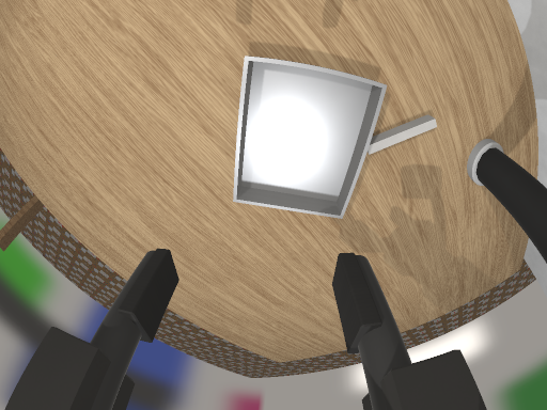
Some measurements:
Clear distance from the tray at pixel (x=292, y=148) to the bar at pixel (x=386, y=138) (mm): 5
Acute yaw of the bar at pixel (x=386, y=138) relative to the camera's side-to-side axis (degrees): 29
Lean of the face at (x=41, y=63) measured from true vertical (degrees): 90
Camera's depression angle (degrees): 54
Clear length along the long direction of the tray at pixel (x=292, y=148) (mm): 197
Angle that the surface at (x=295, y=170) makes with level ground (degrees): 0
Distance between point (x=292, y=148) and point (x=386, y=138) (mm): 137
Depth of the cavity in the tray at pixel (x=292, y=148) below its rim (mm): 38
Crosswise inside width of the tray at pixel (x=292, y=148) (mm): 160
